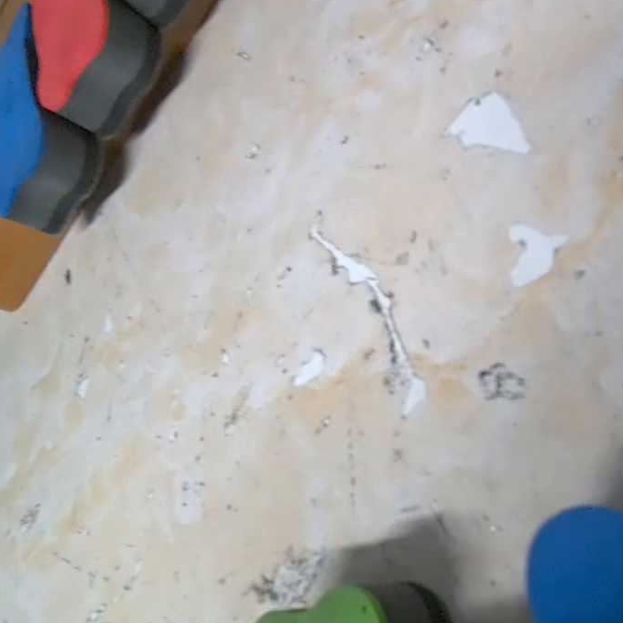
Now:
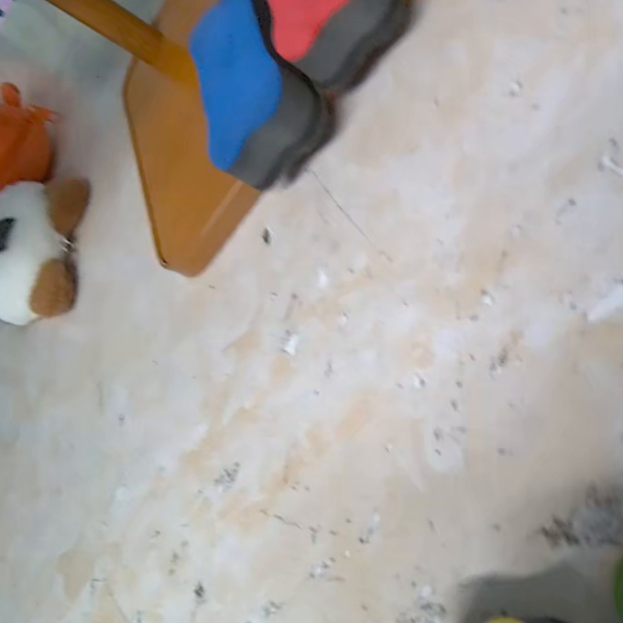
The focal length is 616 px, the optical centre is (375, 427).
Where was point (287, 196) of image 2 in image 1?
[84, 237]
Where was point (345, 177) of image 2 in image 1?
[129, 223]
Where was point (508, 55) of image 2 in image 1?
[249, 117]
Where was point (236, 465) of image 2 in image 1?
[37, 506]
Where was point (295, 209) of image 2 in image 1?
[90, 251]
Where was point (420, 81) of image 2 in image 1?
[187, 134]
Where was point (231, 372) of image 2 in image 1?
[38, 411]
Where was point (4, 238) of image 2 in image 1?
out of view
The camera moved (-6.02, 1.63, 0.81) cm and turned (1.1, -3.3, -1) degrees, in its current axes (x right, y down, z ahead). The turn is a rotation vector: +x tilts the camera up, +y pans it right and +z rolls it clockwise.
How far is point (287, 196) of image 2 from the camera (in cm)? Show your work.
Match in image 1: (84, 237)
Lens distortion: small, but non-square pixels can throw off triangulation
Depth ≈ 22.6 cm
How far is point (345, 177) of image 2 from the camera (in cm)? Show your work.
Match in image 1: (129, 223)
Lens distortion: small, but non-square pixels can throw off triangulation
Depth ≈ 20.6 cm
